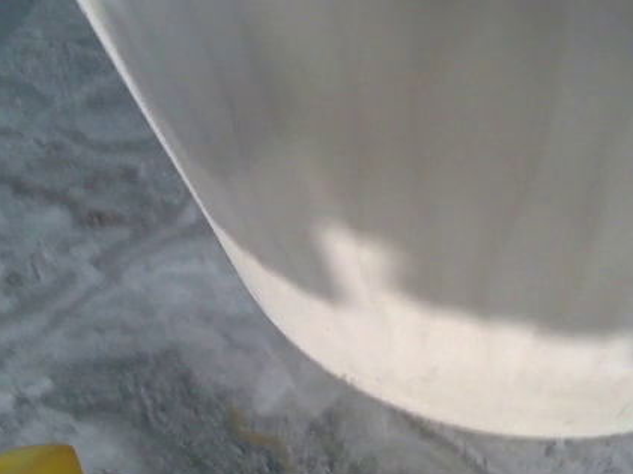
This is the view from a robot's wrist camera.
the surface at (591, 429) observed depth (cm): 15
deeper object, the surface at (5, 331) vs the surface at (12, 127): surface at (12, 127)
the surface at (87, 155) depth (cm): 25
